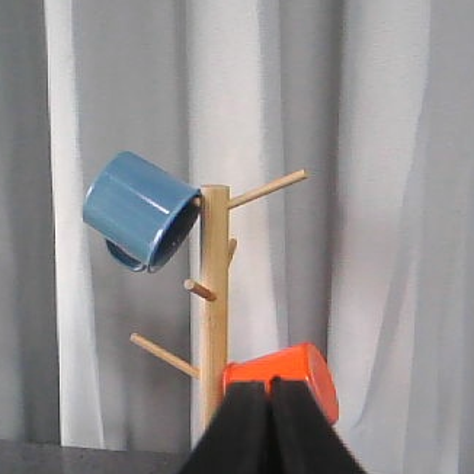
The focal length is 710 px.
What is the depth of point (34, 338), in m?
0.760
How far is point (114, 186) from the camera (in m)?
0.544
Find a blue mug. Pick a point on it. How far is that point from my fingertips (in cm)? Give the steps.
Where the fingertips would meet: at (282, 455), depth ~ 11.7 cm
Blue mug: at (144, 210), depth ~ 53.7 cm
Ahead = object depth - fingertip depth = 53.7 - 11.7 = 42.0 cm
Right of the fingertips ~ -9.3 cm
Down from the fingertips ~ -6.9 cm
Straight-line distance = sqrt(ahead**2 + right**2 + down**2) = sqrt(42.0**2 + (-9.3)**2 + (-6.9)**2) = 43.6 cm
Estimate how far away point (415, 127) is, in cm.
59.9
